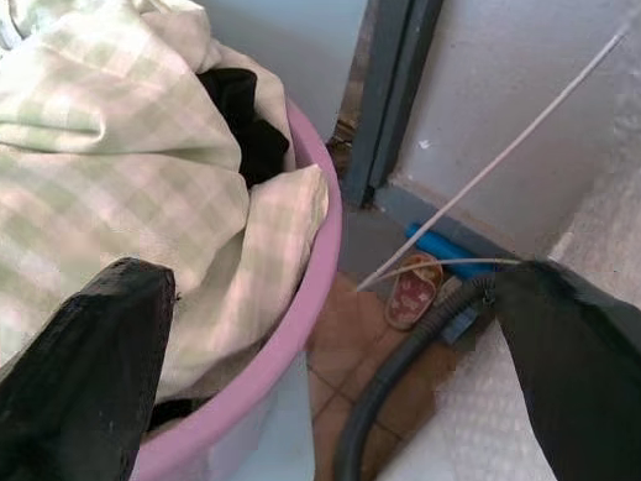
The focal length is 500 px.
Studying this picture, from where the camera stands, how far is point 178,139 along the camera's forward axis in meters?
0.238

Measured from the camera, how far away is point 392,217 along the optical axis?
3.433ft

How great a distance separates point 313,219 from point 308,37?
8.15 inches

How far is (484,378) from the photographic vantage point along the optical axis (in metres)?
0.283

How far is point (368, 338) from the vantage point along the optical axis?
901 mm

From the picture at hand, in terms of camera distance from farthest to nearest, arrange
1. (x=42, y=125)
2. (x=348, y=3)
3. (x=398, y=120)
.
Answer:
(x=398, y=120), (x=348, y=3), (x=42, y=125)

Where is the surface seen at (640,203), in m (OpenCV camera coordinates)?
(0.112, -0.013, 0.181)

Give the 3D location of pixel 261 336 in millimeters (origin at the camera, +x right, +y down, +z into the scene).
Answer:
(-31, 49, 253)

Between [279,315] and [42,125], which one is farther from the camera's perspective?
[279,315]

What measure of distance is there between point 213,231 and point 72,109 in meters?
0.084

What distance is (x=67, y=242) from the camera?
21.0 cm

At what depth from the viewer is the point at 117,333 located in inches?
2.87

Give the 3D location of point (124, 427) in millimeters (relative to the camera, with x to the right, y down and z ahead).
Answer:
(-32, 30, 79)

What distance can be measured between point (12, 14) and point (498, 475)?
0.421 meters

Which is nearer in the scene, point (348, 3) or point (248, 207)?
point (248, 207)

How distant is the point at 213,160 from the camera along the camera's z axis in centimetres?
25.5

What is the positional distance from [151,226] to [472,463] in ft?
0.734

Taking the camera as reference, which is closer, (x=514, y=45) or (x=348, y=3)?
(x=348, y=3)

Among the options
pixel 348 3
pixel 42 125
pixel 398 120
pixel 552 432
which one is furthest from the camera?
pixel 398 120

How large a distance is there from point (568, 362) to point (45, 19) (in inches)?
14.99

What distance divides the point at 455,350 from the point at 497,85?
1.476 feet

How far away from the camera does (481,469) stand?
0.937 ft

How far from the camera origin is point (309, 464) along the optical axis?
0.492 meters
